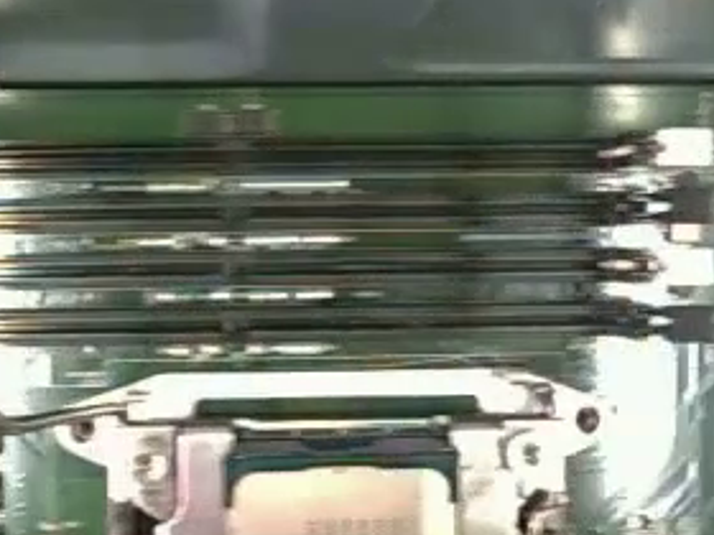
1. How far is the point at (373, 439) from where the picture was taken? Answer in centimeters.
Roughly 18.8 centimeters
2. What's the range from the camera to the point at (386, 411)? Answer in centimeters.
Roughly 19.1 centimeters
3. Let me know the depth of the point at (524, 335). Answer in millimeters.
Roughly 195 millimeters
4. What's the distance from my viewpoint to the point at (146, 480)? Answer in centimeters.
Roughly 18.5 centimeters
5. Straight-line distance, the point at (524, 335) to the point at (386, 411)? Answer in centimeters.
Roughly 3.0 centimeters
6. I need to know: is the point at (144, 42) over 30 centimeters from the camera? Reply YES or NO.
NO
